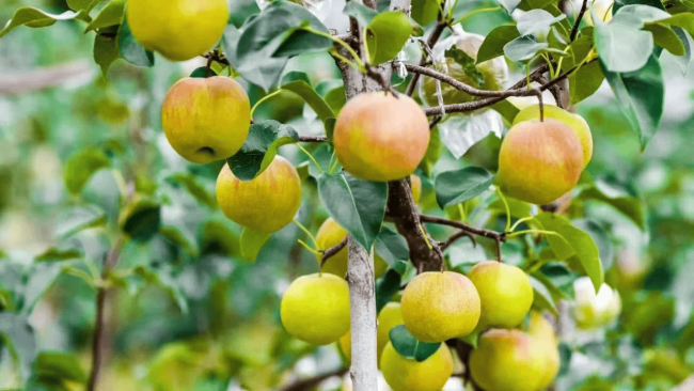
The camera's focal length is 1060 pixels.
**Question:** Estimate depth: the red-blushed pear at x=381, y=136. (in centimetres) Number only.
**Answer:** 85.7

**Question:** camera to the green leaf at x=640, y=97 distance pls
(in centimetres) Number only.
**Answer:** 90.6

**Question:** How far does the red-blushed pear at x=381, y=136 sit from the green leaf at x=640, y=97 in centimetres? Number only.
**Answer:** 23.0

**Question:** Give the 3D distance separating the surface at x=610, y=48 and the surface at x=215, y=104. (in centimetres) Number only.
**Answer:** 34.9

